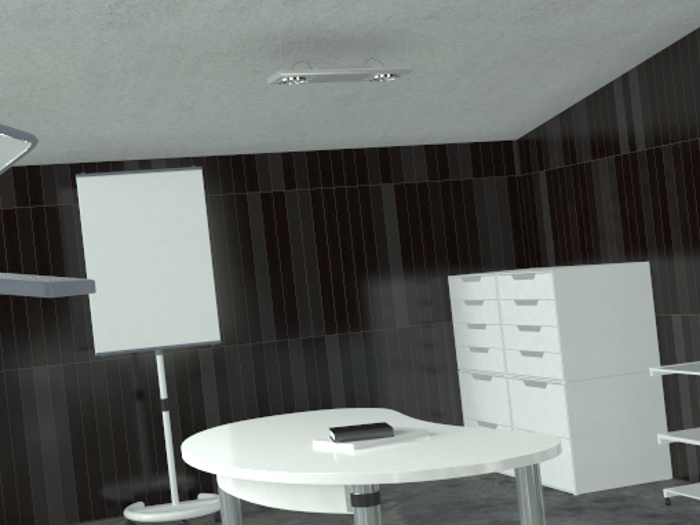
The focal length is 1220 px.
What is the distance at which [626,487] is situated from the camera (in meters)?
6.41

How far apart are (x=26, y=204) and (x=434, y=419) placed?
2734 millimetres

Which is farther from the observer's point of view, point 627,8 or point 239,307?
point 239,307

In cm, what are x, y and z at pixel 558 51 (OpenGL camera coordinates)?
(103, 104, -600)

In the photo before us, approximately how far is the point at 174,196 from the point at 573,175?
2.33 metres

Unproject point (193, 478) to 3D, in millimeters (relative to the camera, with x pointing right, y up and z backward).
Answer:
(-890, -1232, -6961)

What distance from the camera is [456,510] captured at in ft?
20.4

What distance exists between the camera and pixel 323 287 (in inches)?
285

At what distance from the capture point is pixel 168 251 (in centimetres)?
653

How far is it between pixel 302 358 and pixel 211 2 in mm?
2938

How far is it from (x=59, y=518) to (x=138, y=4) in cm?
325

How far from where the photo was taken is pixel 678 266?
20.5 feet

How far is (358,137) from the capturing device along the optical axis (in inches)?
280

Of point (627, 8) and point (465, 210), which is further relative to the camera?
point (465, 210)

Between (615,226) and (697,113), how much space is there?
973mm

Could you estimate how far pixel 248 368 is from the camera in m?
7.08

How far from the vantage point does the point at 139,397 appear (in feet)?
22.5

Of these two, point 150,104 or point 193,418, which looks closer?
point 150,104

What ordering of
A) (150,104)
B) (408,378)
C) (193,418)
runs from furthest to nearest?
1. (408,378)
2. (193,418)
3. (150,104)

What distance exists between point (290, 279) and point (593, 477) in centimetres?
209

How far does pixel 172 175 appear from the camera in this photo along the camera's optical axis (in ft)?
21.5

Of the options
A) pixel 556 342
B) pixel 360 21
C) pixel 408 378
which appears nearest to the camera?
pixel 360 21

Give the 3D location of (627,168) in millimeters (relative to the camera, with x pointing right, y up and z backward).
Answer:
(1501, 506, -6597)
